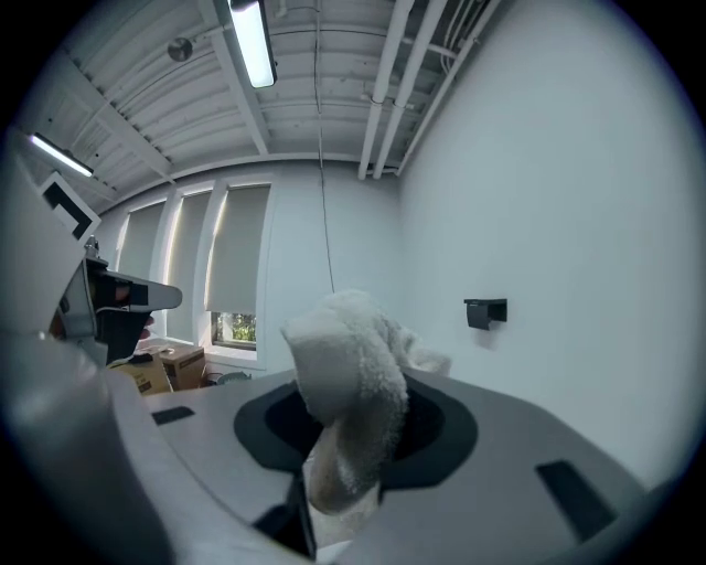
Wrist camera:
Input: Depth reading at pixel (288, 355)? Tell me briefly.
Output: About 1.54 m from the camera.
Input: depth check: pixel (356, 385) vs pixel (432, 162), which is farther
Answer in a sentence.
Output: Pixel (432, 162) is farther.
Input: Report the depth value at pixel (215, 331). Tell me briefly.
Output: Looks like 1.73 m.
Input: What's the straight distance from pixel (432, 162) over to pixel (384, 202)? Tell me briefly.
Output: approx 0.77 m
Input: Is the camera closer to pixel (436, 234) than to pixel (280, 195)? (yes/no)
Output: yes
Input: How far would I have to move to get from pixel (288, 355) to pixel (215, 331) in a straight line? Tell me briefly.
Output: Best guess: 1.16 m.
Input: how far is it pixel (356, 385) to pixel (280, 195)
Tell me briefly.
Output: Roughly 2.10 m in a straight line.
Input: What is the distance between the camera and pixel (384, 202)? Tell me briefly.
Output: Estimated at 1.77 m.
